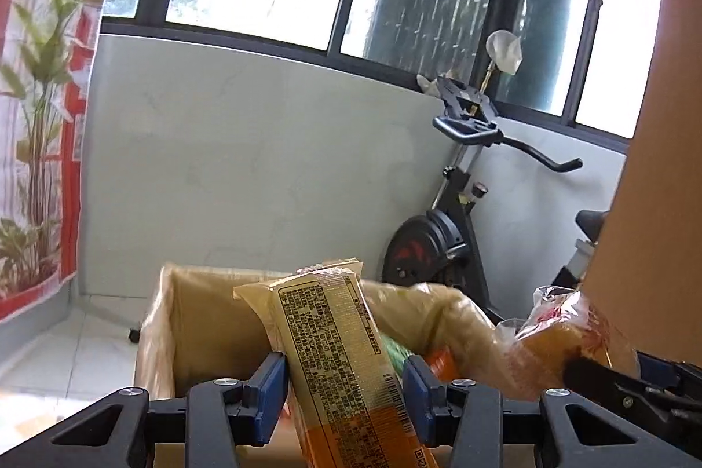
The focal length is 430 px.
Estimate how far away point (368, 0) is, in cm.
160.6
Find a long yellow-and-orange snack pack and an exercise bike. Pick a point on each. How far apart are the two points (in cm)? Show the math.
Long yellow-and-orange snack pack: pixel (355, 432), depth ~ 12.9 cm
Exercise bike: pixel (432, 247), depth ~ 143.0 cm
Gap in the image plane ~ 29.4 cm
Depth gap = 143.0 - 12.9 = 130.1 cm
Distance = sqrt(gap in the image plane**2 + depth gap**2) = sqrt(29.4**2 + 130.1**2) = 133.4 cm
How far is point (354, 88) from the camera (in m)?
1.577
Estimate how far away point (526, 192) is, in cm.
143.8
